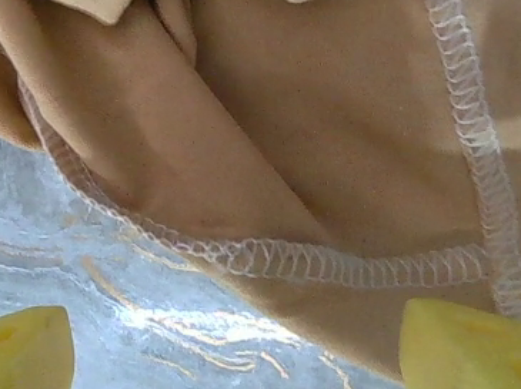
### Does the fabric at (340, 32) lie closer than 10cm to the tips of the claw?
yes

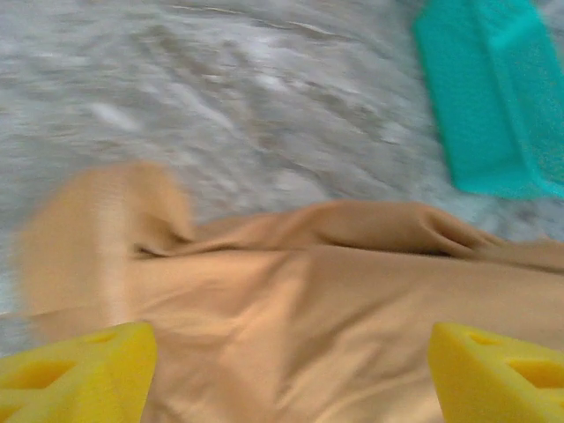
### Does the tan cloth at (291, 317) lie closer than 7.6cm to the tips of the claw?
no

